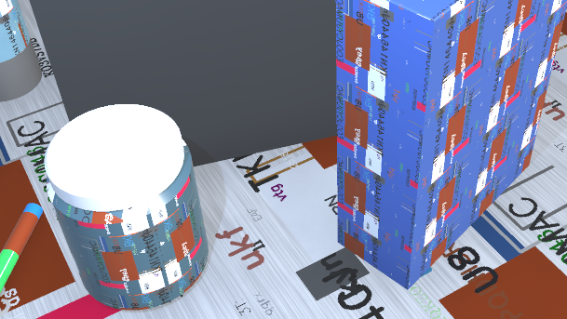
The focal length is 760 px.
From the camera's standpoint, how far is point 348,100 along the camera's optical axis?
434 millimetres

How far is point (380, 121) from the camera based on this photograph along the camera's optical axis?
16.67 inches

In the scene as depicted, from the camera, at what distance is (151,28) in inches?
19.77

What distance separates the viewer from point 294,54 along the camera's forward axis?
547 millimetres

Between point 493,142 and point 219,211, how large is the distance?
0.672 feet

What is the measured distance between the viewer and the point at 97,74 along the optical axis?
517 mm

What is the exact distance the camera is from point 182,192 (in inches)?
17.99

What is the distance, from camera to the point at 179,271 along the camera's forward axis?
1.604 feet

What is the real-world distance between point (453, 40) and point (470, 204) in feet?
0.563

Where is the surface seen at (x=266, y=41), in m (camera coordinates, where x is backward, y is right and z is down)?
(-0.533, -0.012, -0.084)

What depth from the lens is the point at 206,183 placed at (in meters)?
0.584

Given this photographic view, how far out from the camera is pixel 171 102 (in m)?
0.549

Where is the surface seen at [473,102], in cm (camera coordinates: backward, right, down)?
(-43.5, 11.1, -3.3)

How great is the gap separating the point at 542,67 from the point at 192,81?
242 mm

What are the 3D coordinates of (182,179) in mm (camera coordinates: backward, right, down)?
(-457, -60, 12)
